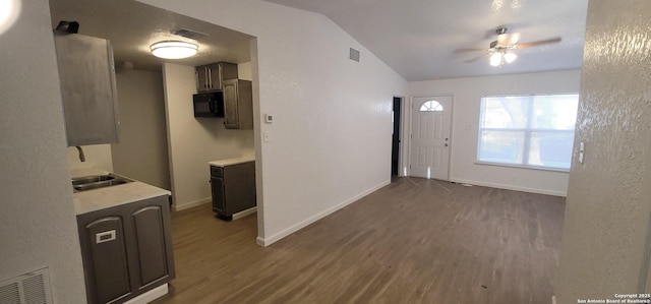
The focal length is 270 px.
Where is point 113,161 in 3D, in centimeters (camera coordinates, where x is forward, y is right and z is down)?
(429, -339, 15)

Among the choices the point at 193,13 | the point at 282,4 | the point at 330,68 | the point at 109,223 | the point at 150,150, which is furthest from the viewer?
the point at 150,150

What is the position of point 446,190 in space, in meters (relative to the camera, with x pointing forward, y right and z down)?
(5.38, 2.42, 0.78)

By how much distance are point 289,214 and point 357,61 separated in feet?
8.76

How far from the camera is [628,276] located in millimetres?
792

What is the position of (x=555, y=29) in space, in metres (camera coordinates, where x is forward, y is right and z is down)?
(3.39, 2.92, -1.55)

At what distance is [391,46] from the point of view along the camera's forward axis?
14.6 ft

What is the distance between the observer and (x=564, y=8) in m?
2.90

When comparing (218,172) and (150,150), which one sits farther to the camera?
(150,150)

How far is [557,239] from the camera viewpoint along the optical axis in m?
3.21

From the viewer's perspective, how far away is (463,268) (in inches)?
102

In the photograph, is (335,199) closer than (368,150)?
Yes

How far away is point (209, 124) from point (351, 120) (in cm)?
245

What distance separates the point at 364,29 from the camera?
3945 mm

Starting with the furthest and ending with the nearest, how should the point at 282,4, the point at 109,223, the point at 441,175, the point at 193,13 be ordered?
the point at 441,175, the point at 282,4, the point at 193,13, the point at 109,223

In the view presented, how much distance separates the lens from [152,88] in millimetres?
4586

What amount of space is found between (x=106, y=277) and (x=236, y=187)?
200 cm

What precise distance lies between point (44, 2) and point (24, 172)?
902mm

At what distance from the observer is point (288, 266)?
2617 mm

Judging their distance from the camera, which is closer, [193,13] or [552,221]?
[193,13]

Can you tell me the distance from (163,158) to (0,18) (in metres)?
3.86

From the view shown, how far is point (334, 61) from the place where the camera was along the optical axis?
3.81 m

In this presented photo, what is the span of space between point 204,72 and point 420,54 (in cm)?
360
